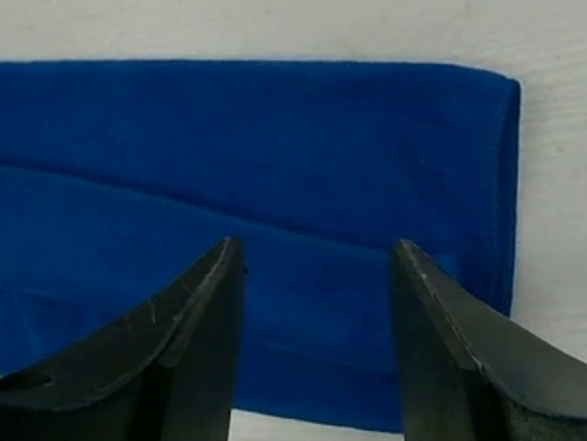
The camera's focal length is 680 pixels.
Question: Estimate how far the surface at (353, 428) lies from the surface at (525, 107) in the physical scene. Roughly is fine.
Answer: Approx. 13 cm.

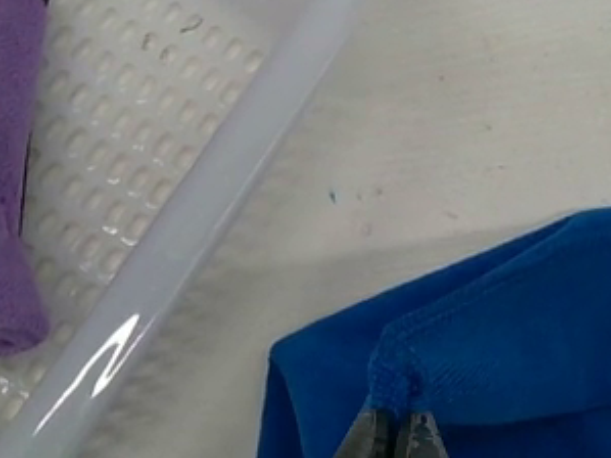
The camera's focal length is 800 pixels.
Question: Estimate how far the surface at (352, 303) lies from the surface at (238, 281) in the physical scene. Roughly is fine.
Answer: Approx. 4 cm.

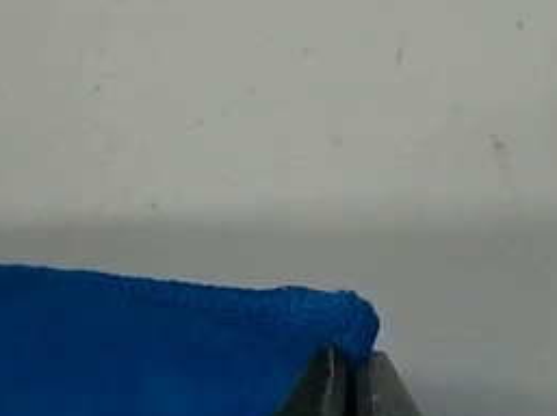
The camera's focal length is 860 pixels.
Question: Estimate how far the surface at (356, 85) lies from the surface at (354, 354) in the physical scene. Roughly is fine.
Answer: Approx. 22 cm.

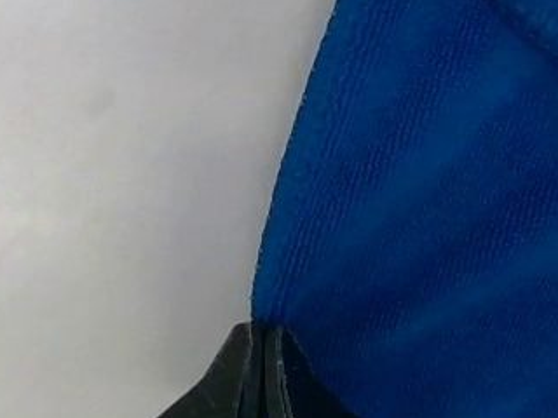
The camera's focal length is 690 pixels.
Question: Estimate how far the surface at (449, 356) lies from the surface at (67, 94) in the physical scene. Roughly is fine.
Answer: Approx. 10 cm.

